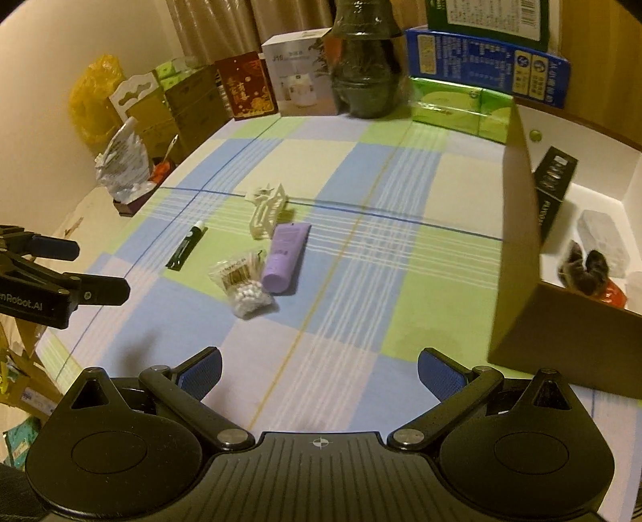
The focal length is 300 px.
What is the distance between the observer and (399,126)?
1.607 ft

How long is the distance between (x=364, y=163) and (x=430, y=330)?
286mm

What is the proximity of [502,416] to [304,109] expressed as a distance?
0.643 meters

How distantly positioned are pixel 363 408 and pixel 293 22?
5.478ft

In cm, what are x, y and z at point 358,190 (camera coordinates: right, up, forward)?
(5.3, 12.2, 39.6)

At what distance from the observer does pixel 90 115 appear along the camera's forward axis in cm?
100.3

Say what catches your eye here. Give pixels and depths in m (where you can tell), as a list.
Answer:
- dark green tube [186, 247]: 0.375 m
- pale block [604, 240]
- purple tube [286, 257]: 0.310 m
- black carton [552, 188]: 0.228 m
- brown box [517, 257]
- white plastic clip [266, 212]: 0.362 m

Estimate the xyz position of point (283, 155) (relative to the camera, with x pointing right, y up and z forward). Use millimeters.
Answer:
(-63, 213, 488)

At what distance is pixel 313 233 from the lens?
0.359 m

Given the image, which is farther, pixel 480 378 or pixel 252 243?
pixel 252 243

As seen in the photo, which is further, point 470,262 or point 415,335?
point 470,262

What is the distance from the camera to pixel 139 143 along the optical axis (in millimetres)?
976

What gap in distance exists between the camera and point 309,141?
50.3cm

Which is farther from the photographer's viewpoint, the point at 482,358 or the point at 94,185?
the point at 94,185

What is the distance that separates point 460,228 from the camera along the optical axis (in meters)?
0.325

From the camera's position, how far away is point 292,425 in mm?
228

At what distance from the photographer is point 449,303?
0.271 metres

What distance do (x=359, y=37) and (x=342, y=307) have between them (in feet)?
1.433
